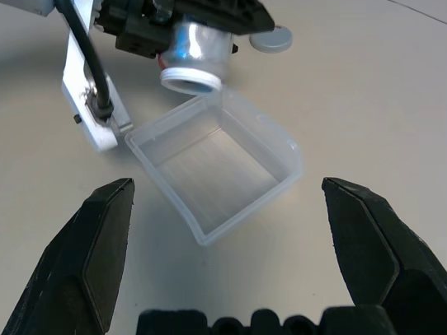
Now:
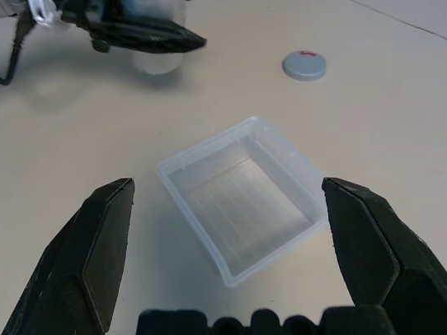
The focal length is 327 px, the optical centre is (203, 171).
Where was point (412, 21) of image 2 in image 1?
out of view
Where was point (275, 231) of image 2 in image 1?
[244, 192]
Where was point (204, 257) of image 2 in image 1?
[176, 220]
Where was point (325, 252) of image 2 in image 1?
[292, 208]
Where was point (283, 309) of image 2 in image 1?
[253, 262]
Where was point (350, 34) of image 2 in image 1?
[315, 6]
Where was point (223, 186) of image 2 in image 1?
[193, 154]
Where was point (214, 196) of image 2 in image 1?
[185, 163]
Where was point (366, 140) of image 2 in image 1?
[330, 104]
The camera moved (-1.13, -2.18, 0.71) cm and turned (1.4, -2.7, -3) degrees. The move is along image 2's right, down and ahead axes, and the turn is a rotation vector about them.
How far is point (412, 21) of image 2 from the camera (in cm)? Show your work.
In image 1: out of view, so can't triangulate
Depth ≈ 43.1 cm
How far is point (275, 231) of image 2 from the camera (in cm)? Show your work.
In image 1: (244, 192)
Lens distortion: small
With the camera's turn undone = (244, 192) rotated by (-1.4, 2.7, 3) degrees = (258, 203)
Shift in y = 203 - 231 = -28 px
Pixels from centre = 203 - 171 = 32 px
Depth = (focal length * move down - pixels from centre * move ahead) / shift = (327 * (-2.18) - 32 * 0.71) / (-28) = (-712.86 - 22.72) / (-28) = -735.58 / (-28) = 26.3 cm
